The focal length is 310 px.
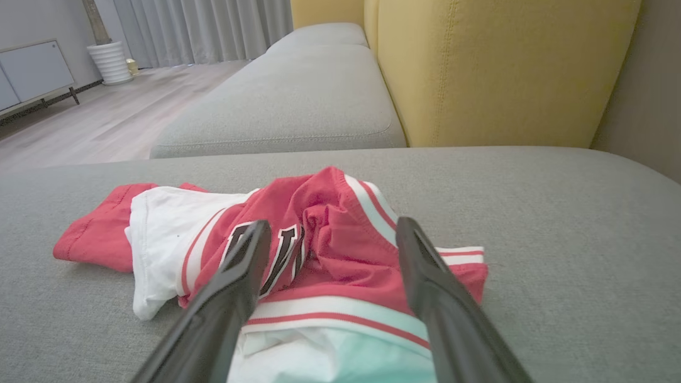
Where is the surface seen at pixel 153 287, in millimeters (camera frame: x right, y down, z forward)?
(-131, 67, 208)

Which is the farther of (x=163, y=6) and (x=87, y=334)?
(x=163, y=6)

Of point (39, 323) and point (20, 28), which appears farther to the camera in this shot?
point (20, 28)

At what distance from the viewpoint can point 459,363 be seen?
63mm

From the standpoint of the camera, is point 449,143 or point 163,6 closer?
point 449,143

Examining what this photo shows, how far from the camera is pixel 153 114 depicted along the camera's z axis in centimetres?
201.7

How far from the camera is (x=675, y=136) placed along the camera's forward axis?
438 mm

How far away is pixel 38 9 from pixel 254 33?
1911 mm

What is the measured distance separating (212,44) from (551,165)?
3.978m

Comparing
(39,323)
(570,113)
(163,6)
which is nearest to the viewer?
(39,323)

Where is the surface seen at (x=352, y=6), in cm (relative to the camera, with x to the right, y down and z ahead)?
(9.5, -149.7, 255.3)

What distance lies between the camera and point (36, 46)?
2065mm

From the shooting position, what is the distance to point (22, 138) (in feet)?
6.039

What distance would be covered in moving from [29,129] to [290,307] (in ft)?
9.128

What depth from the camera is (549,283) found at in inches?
9.12

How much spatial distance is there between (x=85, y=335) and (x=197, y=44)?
4.077m

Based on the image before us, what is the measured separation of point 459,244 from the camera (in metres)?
0.268

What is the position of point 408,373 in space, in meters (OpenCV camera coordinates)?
(0.038, 0.101, 0.169)

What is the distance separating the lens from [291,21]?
345.6 cm

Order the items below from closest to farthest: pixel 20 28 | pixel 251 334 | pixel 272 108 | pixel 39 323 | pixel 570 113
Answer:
pixel 251 334 < pixel 39 323 < pixel 570 113 < pixel 272 108 < pixel 20 28

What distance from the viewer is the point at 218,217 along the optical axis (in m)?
0.222

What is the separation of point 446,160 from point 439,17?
0.814 ft

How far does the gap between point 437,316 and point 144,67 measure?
15.045ft
